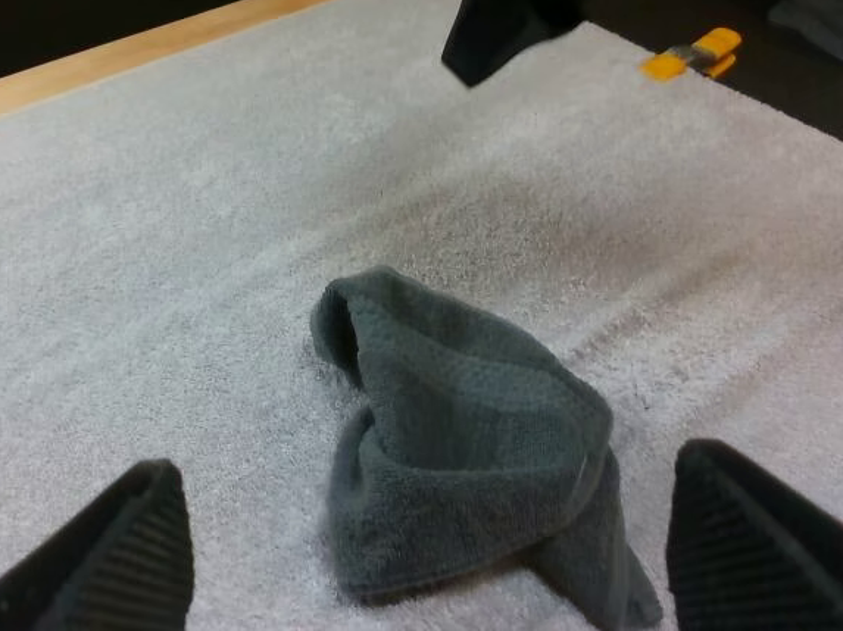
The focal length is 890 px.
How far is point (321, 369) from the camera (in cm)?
49.2
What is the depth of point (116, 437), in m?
0.456
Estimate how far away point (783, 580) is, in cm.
8.8
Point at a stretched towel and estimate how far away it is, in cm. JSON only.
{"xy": [475, 461], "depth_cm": 41.7}
